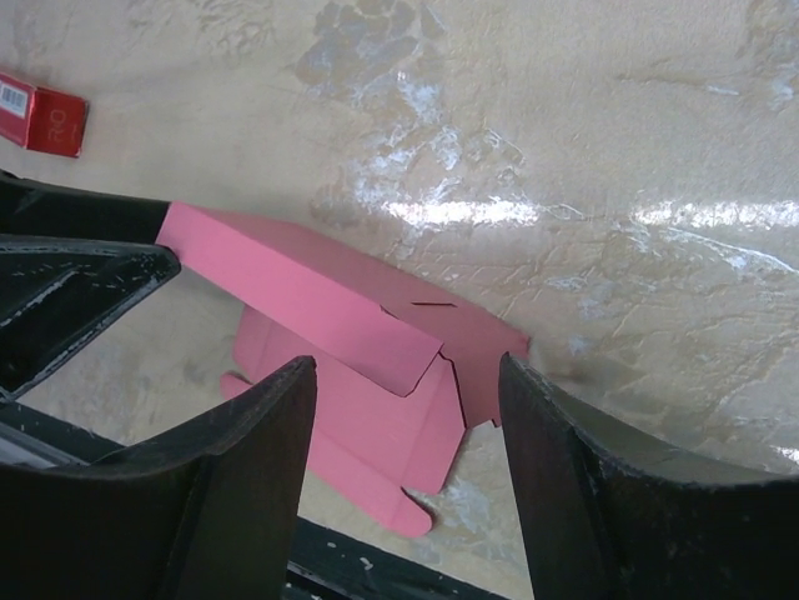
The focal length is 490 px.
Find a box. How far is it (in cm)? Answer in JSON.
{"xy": [43, 119], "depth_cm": 38.3}
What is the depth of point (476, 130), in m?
0.234
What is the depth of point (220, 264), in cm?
20.3
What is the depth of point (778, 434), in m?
0.177
